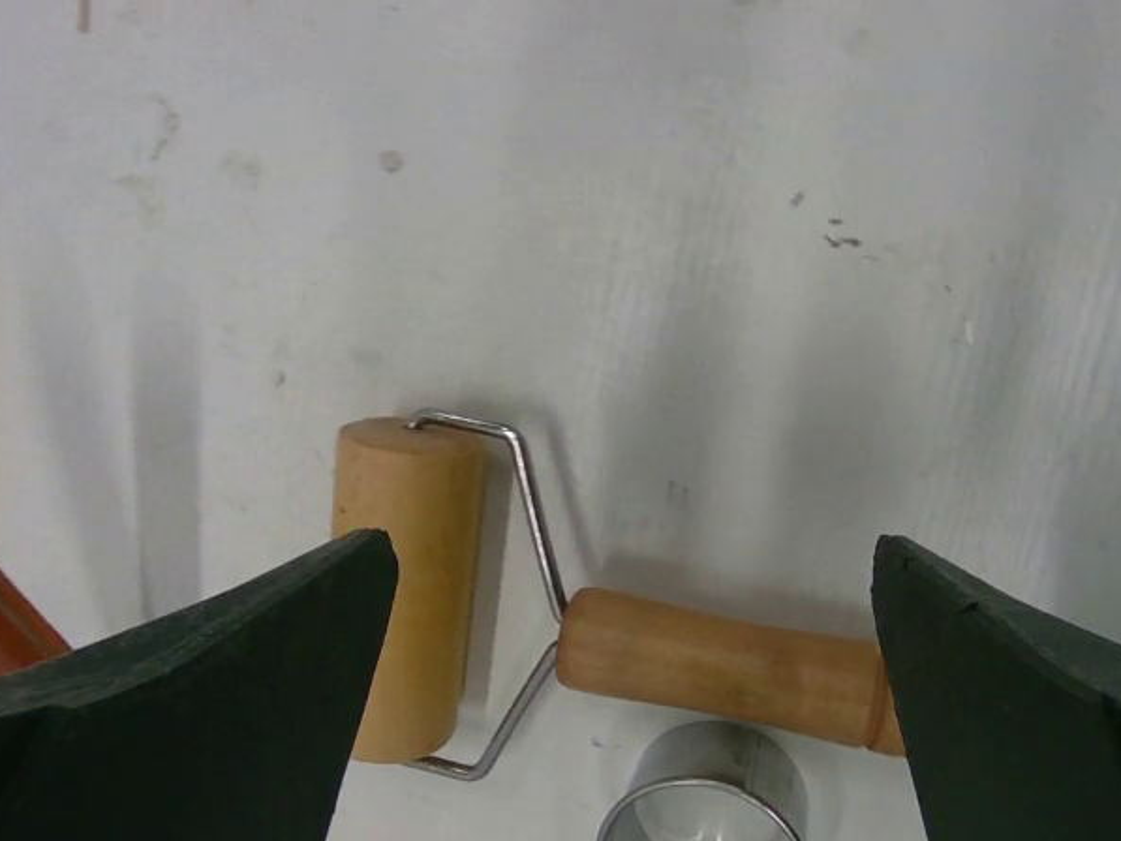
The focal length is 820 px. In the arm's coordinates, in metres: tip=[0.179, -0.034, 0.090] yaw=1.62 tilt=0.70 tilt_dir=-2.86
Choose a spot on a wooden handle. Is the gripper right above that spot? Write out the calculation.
Wooden handle: at (723, 667)
Going straight down, the gripper lands at: (701, 459)
Gap right in the picture ≈ 0.012 m
Gap up in the picture ≈ -0.050 m
Picture right, in the arm's axes = (cos(yaw), sin(yaw)) = (cos(1.62), sin(1.62)) = (-0.049, 0.999)
Picture up, in the arm's axes = (-sin(yaw), cos(yaw)) = (-0.999, -0.049)
Move = gap right × picture right + gap up × picture up = 0.012 × (-0.049, 0.999) + (-0.050) × (-0.999, -0.049) = (0.049, 0.014) m
Goal = tip + move = (0.179, -0.034) + (0.049, 0.014) = (0.228, -0.020) m
Length of the move = √(0.049² + 0.014²) = 0.051 m
Lined up (within 0.02 m)? 0.051 ≥ 0.02, so no
